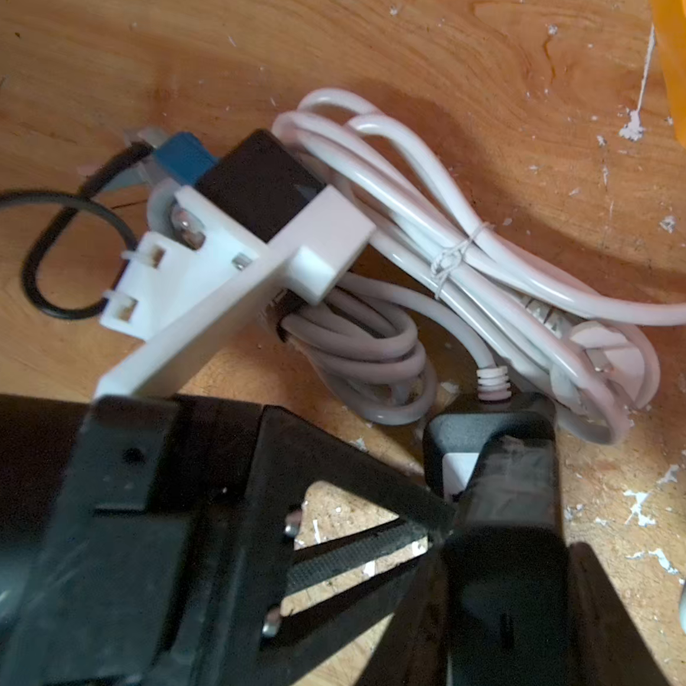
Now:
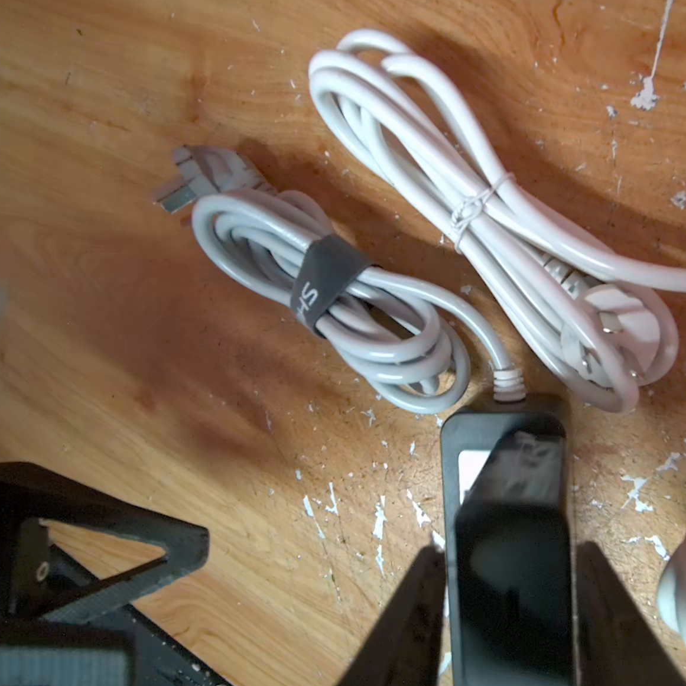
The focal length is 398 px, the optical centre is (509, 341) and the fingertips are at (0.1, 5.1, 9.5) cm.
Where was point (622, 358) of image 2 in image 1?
[611, 392]
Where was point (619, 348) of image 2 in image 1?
[608, 383]
